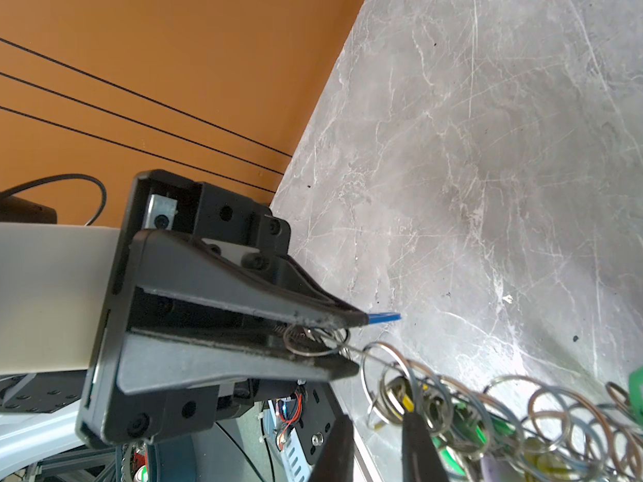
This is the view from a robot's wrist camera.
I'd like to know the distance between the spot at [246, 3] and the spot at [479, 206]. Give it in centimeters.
40.8 cm
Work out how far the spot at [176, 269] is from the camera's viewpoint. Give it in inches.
5.1 in
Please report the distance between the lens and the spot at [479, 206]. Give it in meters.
0.277 m
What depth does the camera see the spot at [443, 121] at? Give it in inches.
12.7 in
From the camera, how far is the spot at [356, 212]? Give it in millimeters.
409 mm
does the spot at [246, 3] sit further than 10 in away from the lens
yes
